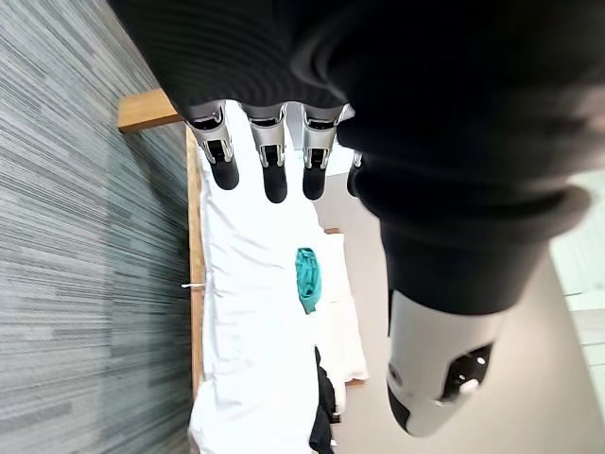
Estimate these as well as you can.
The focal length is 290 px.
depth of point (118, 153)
974 millimeters, roughly.

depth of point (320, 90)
78 millimeters, roughly.

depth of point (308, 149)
162 millimeters, roughly.

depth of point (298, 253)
854 millimeters, roughly.

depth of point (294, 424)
697 millimeters, roughly.

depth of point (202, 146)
143 millimeters, roughly.

